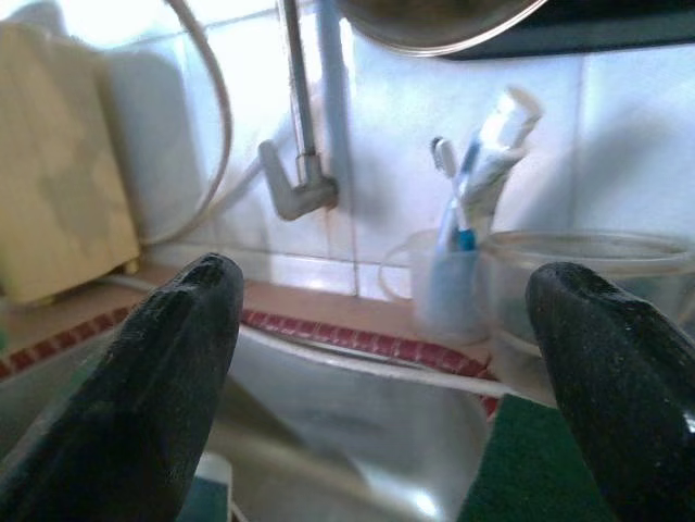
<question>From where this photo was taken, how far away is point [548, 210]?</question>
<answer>348 mm</answer>
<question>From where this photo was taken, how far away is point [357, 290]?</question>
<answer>464 mm</answer>
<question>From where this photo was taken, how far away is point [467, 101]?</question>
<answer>353 mm</answer>
